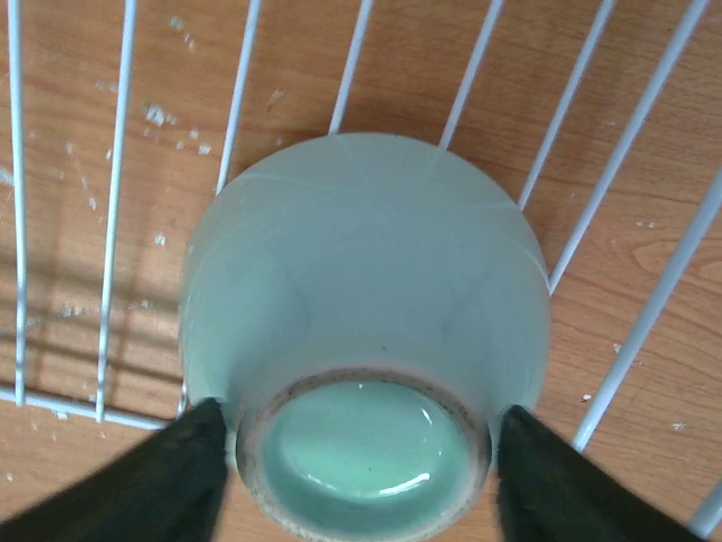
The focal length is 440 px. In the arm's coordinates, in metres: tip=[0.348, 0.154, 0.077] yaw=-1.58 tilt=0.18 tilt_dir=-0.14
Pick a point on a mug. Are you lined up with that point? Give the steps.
Mug: pixel (364, 299)
Spot straight below the gripper: (367, 419)
Gap right in the picture ~ 0.001 m
Gap up in the picture ~ 0.027 m
Picture right, in the arm's axes = (cos(yaw), sin(yaw)) = (cos(-1.58), sin(-1.58)) = (-0.009, -1.000)
Picture up, in the arm's axes = (-sin(yaw), cos(yaw)) = (1.000, -0.009)
Move = gap right * picture right + gap up * picture up = 0.001 * (-0.009, -1.000) + 0.027 * (1.000, -0.009) = (0.027, -0.001) m
Target = tip + move = (0.348, 0.154) + (0.027, -0.001) = (0.375, 0.153) m
Distance to move = sqrt(0.027**2 + (-0.001)**2) = 0.027 m
Lined up (within 0.02 m)? 0.027 >= 0.02, so no
